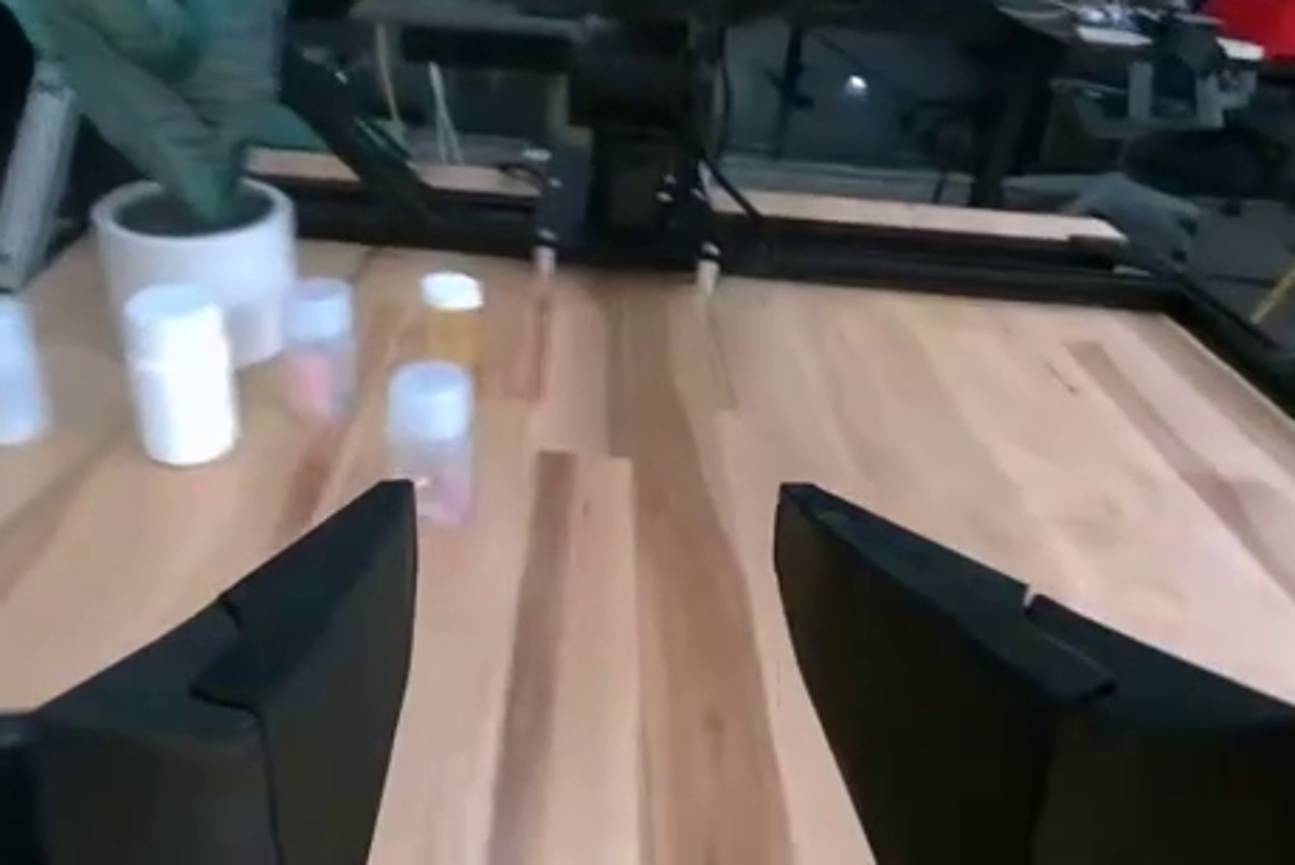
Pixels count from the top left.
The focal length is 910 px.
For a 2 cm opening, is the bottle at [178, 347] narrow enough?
No.
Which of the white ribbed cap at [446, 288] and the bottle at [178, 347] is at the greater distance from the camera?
The white ribbed cap.
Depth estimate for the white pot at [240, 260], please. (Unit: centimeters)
44.3 cm.
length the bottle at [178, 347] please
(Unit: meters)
0.078 m.
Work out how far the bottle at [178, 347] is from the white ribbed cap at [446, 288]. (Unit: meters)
0.123 m.
